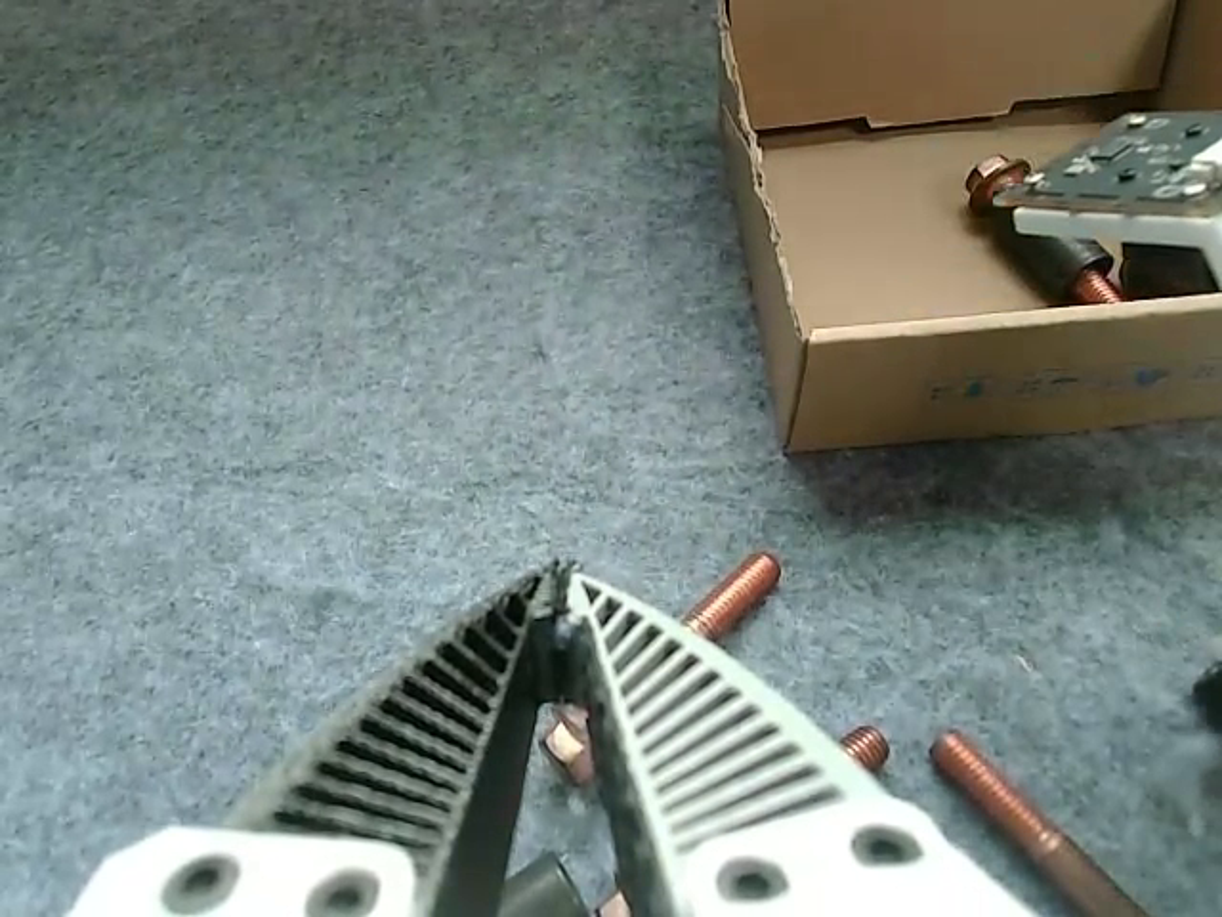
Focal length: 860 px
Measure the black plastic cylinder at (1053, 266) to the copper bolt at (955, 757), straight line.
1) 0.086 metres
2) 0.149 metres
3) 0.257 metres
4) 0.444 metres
2) 0.149 metres
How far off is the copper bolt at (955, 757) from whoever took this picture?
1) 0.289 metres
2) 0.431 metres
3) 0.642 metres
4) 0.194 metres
4) 0.194 metres
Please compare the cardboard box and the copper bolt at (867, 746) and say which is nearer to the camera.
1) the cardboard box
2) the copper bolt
2) the copper bolt
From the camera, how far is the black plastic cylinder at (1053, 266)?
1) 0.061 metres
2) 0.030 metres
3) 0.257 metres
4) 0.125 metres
3) 0.257 metres
